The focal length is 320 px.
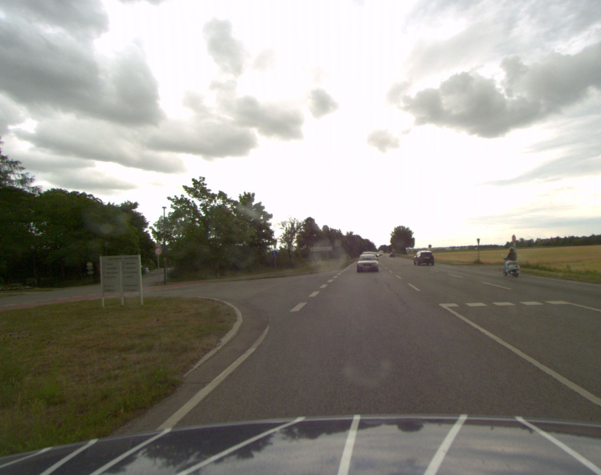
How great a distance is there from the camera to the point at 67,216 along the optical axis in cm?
4708

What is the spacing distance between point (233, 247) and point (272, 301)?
30.2 m

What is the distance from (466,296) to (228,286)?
1480cm

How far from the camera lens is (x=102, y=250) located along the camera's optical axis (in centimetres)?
4510

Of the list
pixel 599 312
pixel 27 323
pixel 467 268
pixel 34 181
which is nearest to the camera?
pixel 599 312

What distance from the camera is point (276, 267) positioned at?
44.7 metres

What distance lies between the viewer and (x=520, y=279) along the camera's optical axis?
15076 mm

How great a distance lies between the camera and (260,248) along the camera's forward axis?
4173cm

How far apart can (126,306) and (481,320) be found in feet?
39.8

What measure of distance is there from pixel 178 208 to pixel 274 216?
1352cm

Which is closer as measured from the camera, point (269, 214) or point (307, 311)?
point (307, 311)

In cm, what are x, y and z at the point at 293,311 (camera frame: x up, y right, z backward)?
(-226, -15, -970)

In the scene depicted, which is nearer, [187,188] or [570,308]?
[570,308]

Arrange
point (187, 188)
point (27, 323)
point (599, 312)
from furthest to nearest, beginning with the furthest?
point (187, 188) → point (27, 323) → point (599, 312)

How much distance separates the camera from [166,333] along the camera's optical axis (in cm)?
740

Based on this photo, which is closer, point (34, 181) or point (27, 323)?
point (27, 323)

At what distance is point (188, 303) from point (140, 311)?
5.87 ft

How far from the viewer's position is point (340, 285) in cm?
1601

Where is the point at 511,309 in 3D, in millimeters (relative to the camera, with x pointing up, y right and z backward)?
(-1974, 5806, -7667)

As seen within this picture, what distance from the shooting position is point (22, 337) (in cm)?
791

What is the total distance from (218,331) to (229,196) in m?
27.7

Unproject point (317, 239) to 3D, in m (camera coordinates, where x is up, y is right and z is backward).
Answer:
(-0.45, 3.88, -64.16)

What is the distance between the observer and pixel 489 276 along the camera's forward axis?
58.0ft
